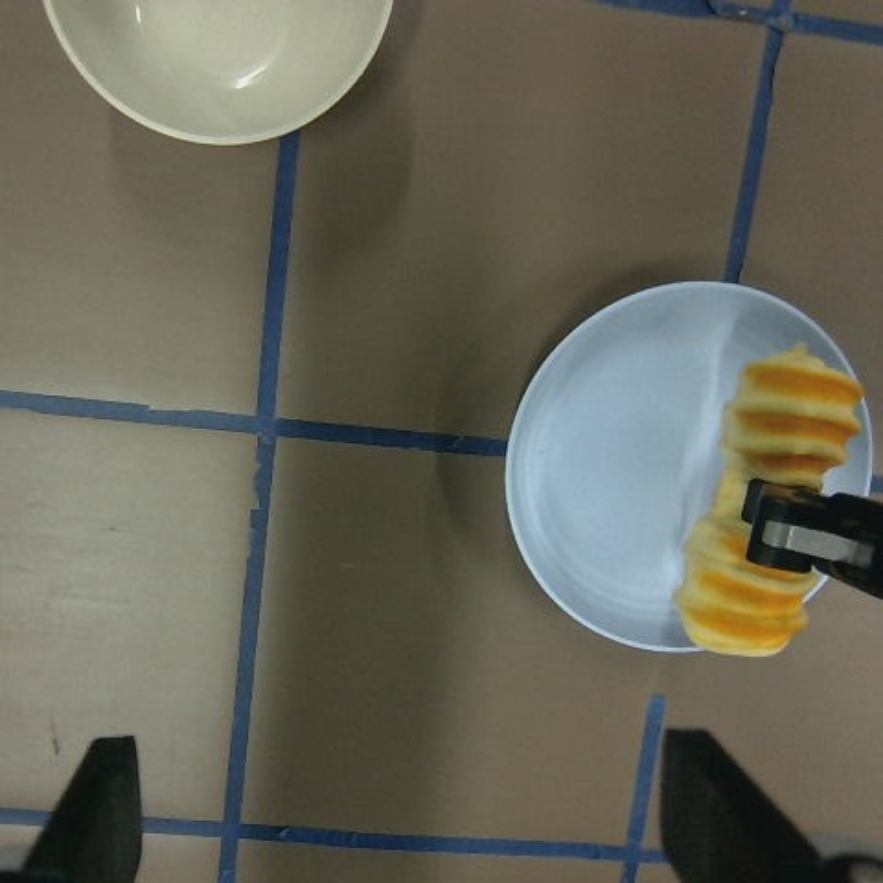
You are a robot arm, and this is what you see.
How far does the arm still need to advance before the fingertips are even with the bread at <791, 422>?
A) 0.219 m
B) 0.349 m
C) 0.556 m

A)

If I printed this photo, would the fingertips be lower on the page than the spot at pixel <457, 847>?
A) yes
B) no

B)

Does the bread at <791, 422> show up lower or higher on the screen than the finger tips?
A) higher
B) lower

A)

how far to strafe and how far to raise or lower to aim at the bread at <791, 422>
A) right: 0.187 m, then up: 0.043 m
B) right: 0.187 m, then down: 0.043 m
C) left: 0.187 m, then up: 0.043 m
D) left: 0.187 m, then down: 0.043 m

A)

